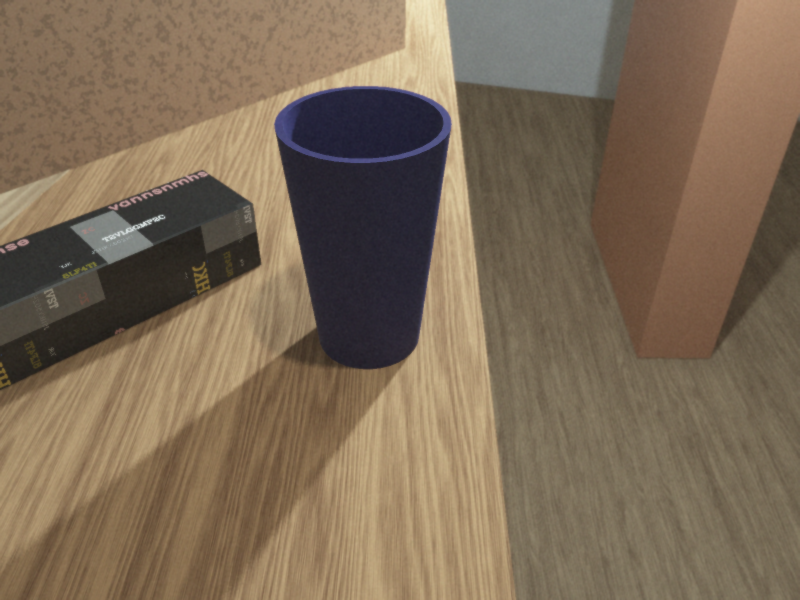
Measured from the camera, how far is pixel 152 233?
332 mm

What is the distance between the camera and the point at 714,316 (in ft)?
5.28

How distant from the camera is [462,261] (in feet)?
1.25

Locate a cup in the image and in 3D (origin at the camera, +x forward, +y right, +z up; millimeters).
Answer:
[365,213], at (260, -12, 31)

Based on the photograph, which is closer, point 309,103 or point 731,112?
point 309,103

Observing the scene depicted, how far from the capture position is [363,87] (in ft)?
0.97

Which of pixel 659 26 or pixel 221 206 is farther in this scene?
pixel 659 26

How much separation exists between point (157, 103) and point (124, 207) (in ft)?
0.51

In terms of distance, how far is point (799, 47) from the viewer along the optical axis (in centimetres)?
124.2

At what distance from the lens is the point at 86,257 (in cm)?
31.7

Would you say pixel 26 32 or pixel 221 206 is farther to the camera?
pixel 26 32

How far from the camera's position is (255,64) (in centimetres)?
52.0

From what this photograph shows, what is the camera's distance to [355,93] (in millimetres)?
295

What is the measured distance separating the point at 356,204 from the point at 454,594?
13.4cm

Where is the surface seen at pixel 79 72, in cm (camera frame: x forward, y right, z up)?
(43.3, -18.8, 13.4)

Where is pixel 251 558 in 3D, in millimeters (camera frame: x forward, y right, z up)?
(247, -50, -87)

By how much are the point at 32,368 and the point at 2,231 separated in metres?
0.13
